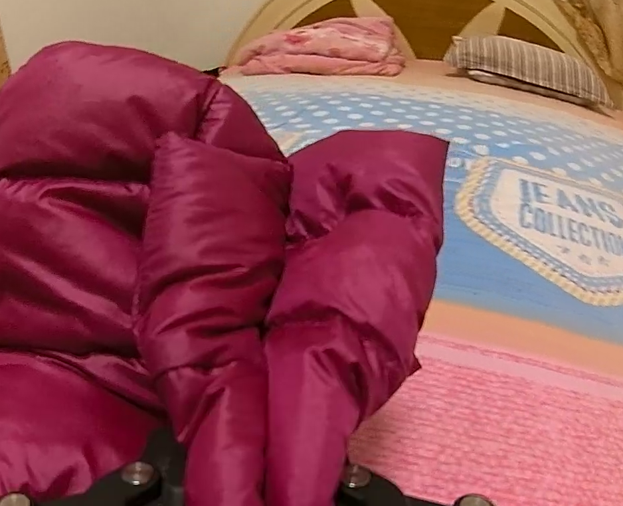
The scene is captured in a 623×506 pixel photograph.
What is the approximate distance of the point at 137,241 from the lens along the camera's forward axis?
0.410ft

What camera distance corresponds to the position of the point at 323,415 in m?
0.077

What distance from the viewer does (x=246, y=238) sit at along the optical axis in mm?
109

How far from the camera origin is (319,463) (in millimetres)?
70

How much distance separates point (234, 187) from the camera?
0.377 feet

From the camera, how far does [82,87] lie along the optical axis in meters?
0.123

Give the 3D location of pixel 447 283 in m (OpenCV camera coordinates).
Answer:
(0.118, 0.024, 0.338)

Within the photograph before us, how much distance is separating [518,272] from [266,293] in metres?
0.321

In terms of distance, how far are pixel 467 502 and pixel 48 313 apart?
12.9cm

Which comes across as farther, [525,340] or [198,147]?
[525,340]

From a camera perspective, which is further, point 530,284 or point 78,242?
point 530,284

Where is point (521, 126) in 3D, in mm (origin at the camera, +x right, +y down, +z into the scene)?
(462, -278, 770)

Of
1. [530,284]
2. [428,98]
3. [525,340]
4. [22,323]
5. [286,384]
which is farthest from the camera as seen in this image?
[428,98]

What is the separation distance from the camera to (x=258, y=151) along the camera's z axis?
14.5cm

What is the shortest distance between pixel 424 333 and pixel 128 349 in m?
0.225

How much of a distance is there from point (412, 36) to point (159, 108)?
66.79 inches

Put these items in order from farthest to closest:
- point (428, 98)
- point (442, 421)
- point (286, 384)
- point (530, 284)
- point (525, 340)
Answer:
1. point (428, 98)
2. point (530, 284)
3. point (525, 340)
4. point (442, 421)
5. point (286, 384)

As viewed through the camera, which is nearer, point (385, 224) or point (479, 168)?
point (385, 224)

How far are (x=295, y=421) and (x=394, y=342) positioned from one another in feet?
0.102

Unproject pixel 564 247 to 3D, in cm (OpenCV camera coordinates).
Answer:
(28.0, -1.4, 38.5)

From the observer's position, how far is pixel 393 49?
137.0 cm

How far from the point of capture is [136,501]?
6.2 cm

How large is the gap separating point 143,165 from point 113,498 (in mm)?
102
